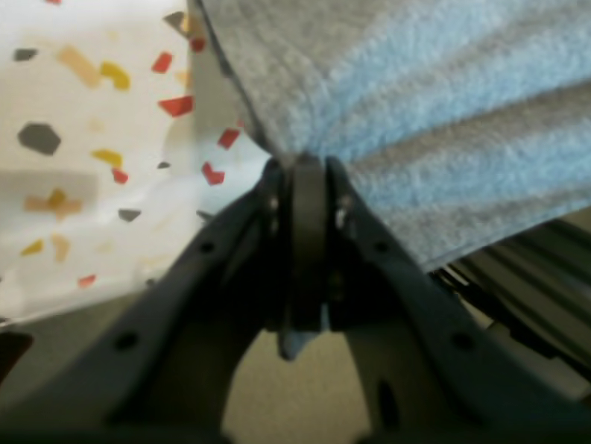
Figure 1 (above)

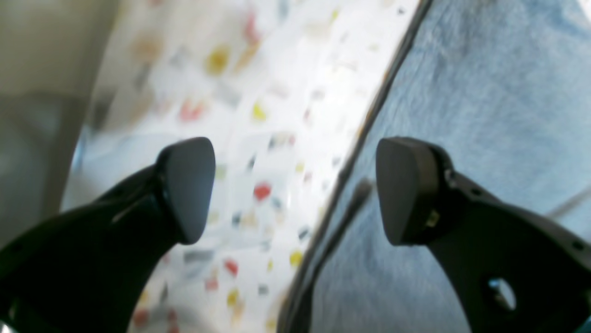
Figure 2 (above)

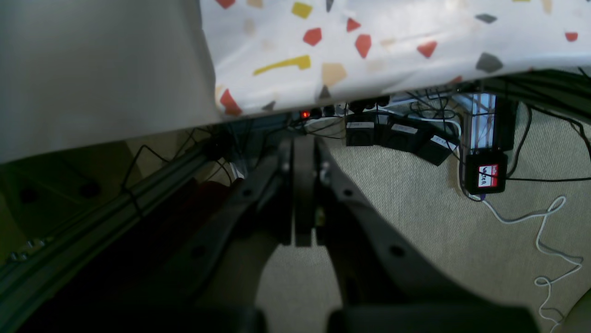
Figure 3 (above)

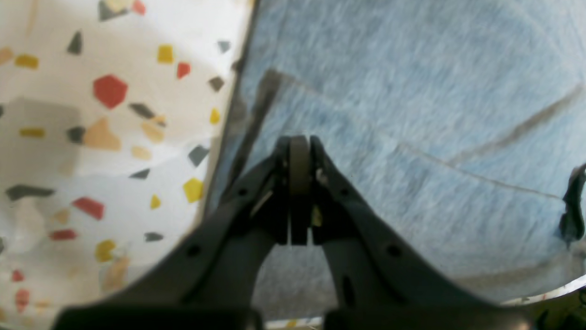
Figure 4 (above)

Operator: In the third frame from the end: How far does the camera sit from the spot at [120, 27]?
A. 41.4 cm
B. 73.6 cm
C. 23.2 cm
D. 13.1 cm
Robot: D
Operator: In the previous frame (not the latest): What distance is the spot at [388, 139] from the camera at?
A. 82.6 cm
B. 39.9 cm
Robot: A
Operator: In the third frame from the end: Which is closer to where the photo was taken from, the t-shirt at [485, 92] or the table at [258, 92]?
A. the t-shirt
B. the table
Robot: B
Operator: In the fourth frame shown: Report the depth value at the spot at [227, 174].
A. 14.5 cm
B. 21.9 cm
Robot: A
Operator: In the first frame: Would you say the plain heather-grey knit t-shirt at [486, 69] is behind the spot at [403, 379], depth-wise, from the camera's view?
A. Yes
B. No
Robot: A
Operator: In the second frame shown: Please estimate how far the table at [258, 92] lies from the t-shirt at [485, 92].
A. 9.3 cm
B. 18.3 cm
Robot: B
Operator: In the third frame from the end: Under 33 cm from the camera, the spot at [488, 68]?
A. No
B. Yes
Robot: B
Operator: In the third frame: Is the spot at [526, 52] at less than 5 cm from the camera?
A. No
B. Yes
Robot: A
